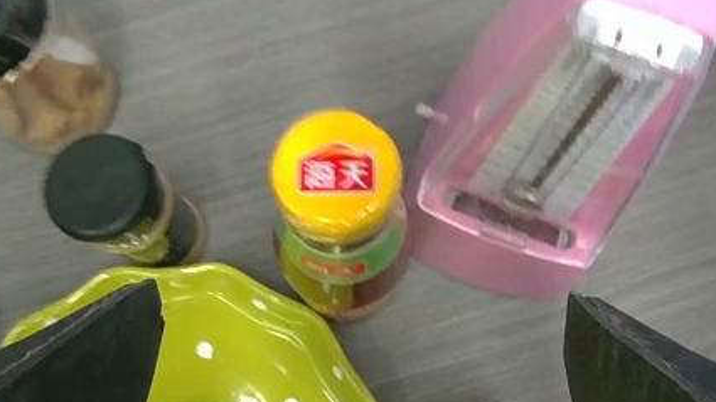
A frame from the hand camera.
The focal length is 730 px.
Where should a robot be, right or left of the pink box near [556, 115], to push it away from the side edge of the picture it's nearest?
Right.
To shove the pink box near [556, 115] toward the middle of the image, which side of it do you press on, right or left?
Right.
